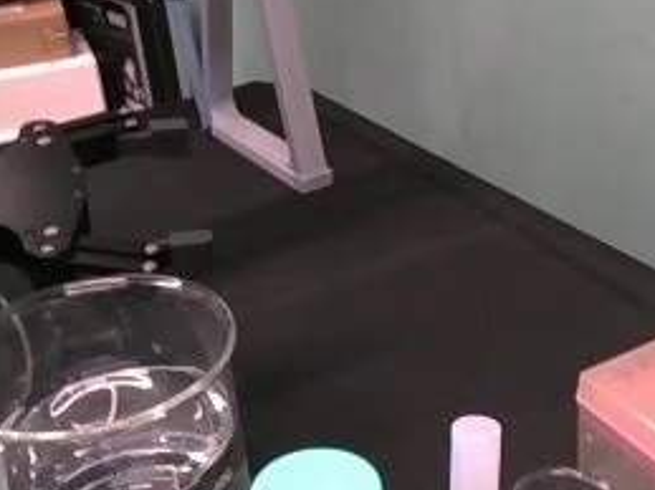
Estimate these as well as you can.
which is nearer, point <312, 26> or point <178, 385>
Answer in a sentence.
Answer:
It's point <178, 385>.
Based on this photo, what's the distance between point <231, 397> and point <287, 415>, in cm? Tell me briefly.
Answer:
About 15.5 centimetres apart.
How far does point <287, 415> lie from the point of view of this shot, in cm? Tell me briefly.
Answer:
Around 49.2 centimetres.
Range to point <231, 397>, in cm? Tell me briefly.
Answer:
34.1 centimetres or so.
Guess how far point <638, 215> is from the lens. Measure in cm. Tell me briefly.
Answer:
Estimated at 98.4 centimetres.
